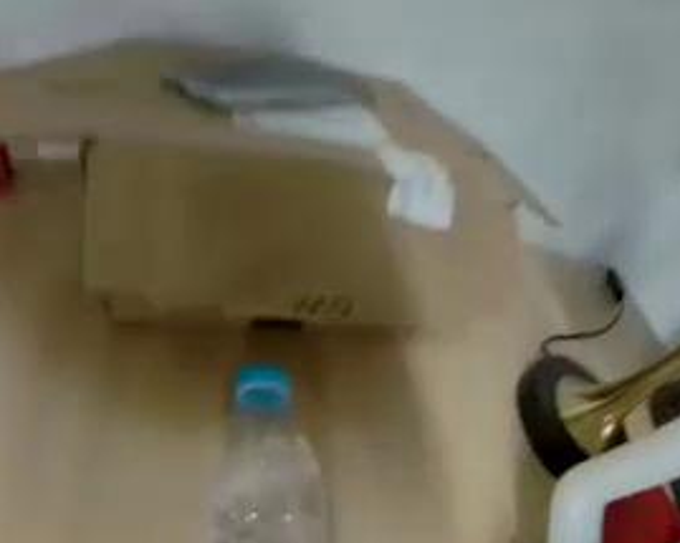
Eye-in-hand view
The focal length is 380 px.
> What's the distance from my viewpoint to the spot at pixel (102, 450)?
approximately 8.0 inches
> What's the distance from my viewpoint to the spot at pixel (395, 524)?
approximately 9.5 inches
> What's the distance from my viewpoint to the spot at pixel (61, 402)?
approximately 8.6 inches
> What's the distance from my viewpoint to the spot at pixel (84, 306)?
approximately 11.3 inches
> What's the distance from my viewpoint to the spot at pixel (127, 521)?
approximately 6.9 inches
> What's the distance from my viewpoint to the spot at pixel (441, 440)?
approximately 12.4 inches
> the depth at the spot at pixel (34, 327)?
approximately 10.0 inches
> What's the straight distance from the spot at pixel (102, 450) over to the spot at pixel (34, 327)?
approximately 5.3 inches
